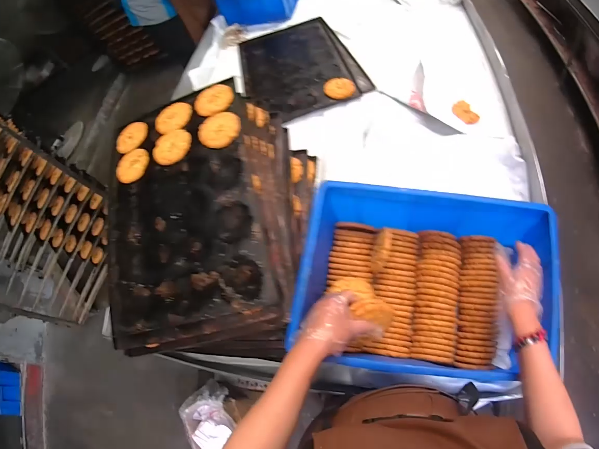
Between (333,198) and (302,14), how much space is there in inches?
43.96

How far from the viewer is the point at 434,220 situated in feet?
2.237

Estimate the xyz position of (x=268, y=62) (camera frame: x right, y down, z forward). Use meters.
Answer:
(-0.126, -0.663, 1.187)

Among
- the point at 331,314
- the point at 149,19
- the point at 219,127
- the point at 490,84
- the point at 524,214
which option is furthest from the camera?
the point at 149,19

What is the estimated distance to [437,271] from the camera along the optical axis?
648mm

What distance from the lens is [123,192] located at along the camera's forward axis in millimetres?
729

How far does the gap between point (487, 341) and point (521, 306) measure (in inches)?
8.07

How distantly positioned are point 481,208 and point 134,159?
2.766 feet

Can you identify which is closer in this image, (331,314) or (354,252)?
(331,314)

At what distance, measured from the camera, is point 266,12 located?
125.7 centimetres

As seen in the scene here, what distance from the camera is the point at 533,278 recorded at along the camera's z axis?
1.480 feet

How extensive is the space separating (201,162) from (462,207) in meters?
0.583

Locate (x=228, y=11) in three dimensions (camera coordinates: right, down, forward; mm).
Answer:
(-346, -1046, 1280)

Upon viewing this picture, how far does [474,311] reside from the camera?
596 millimetres

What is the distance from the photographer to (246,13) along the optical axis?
1280mm

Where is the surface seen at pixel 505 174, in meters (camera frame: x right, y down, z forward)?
(0.595, -0.150, 0.776)

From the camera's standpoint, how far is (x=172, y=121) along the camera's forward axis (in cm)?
76.6

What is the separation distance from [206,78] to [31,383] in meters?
2.582

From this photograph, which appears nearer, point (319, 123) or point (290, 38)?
point (319, 123)

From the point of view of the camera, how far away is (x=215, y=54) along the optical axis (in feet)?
4.055

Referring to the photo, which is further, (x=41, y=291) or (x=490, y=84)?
(x=41, y=291)

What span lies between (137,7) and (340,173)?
4.019ft

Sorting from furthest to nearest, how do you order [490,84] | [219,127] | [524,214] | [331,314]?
[490,84] > [219,127] > [524,214] > [331,314]
